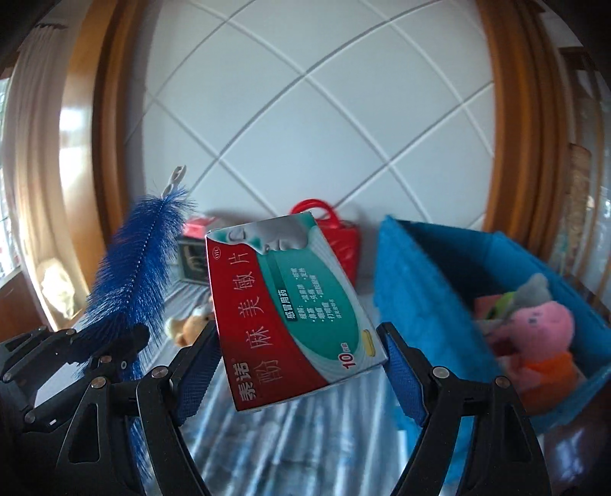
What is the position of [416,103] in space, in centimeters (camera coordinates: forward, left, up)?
(59.6, -38.9, 52.9)

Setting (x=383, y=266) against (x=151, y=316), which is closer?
(x=151, y=316)

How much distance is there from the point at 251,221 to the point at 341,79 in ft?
1.93

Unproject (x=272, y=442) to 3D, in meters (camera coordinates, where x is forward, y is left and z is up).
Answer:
(0.320, 0.051, -0.321)

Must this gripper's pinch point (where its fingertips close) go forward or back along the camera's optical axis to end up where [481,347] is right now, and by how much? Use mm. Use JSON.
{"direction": "forward", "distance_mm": 33}

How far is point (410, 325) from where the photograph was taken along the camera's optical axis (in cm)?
31.4

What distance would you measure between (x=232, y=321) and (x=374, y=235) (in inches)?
30.67

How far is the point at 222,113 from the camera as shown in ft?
2.14

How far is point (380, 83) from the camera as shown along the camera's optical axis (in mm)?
581

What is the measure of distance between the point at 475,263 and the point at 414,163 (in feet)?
1.27

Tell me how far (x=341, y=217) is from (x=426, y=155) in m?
0.38

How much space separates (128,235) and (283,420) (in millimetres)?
399

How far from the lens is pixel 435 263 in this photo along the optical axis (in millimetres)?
584

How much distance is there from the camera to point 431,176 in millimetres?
703

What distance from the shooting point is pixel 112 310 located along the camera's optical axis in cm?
11.2

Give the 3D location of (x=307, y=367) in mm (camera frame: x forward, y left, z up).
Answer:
(90, -2, -45)

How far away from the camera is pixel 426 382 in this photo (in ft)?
0.22

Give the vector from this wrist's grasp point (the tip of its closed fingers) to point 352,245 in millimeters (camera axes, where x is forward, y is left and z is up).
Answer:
(523, -141, 77)

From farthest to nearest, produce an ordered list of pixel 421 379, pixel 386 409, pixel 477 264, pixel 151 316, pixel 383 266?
1. pixel 477 264
2. pixel 383 266
3. pixel 386 409
4. pixel 151 316
5. pixel 421 379

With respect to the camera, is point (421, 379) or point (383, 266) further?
point (383, 266)

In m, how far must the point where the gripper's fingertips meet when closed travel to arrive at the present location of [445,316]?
0.19

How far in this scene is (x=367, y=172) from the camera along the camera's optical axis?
0.72 metres

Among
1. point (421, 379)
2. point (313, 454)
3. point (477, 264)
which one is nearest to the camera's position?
point (421, 379)

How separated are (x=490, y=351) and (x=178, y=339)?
0.58 m

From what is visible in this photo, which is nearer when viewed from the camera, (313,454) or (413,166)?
(313,454)

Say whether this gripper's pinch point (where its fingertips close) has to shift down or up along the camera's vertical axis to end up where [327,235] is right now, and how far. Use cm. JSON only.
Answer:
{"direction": "up", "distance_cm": 10.2}

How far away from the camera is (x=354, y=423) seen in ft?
1.16
